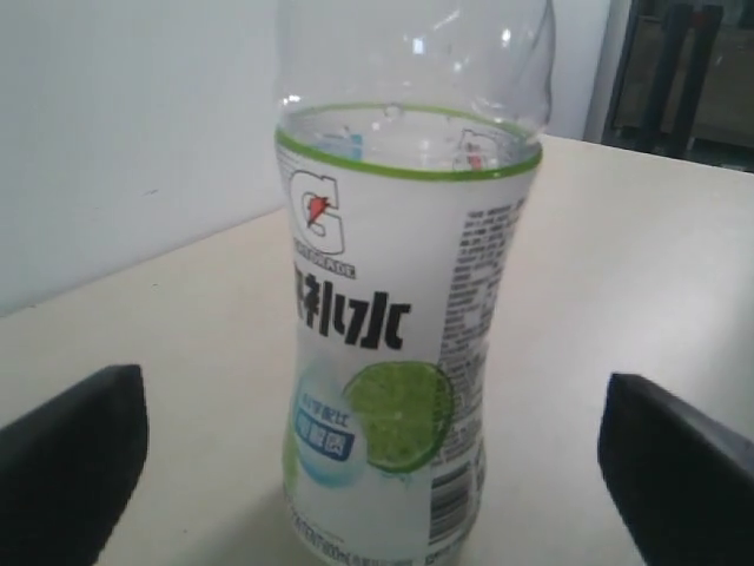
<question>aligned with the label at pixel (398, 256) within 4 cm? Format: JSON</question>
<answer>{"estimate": true}</answer>
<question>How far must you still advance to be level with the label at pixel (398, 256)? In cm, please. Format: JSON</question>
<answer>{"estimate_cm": 2.6}</answer>
